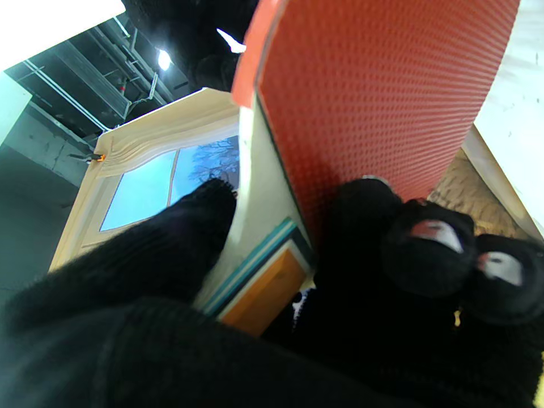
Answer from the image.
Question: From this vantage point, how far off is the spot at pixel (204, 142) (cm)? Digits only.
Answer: 91.4

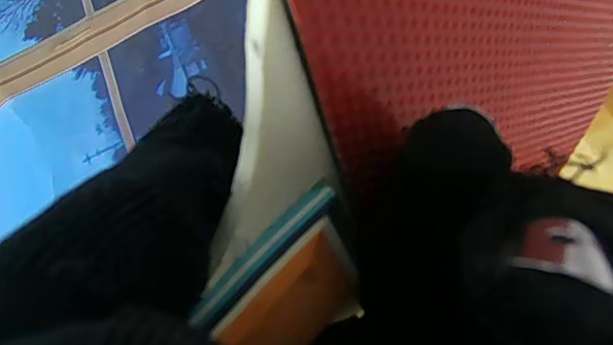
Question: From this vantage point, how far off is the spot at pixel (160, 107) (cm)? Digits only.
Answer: 63.0

